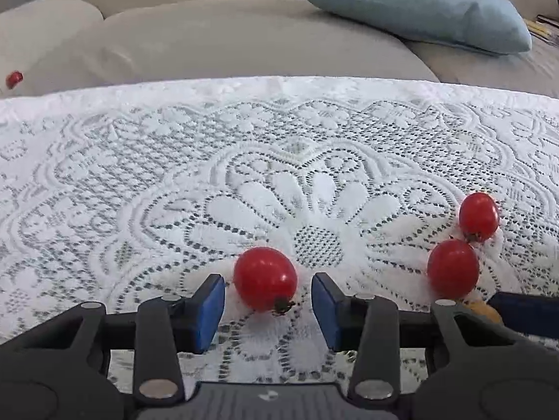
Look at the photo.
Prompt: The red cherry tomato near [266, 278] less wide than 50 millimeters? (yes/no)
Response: yes

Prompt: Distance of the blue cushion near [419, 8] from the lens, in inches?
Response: 22.5 inches

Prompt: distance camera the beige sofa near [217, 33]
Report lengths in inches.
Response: 22.6 inches

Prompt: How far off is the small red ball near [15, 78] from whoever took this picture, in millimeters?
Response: 527 millimeters

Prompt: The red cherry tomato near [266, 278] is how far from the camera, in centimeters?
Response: 16.6 centimeters

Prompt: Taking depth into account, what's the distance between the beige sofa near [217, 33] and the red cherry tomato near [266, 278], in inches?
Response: 20.4 inches

